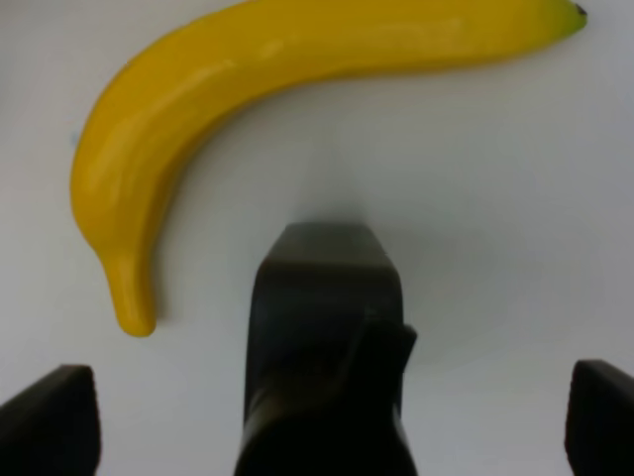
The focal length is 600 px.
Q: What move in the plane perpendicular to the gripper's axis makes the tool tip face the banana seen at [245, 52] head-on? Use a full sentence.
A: Move 2.4 cm to the left and 5.3 cm up to align with the banana seen at [245, 52].
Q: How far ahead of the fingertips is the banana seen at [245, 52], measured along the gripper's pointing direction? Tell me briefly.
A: 11.4 cm.
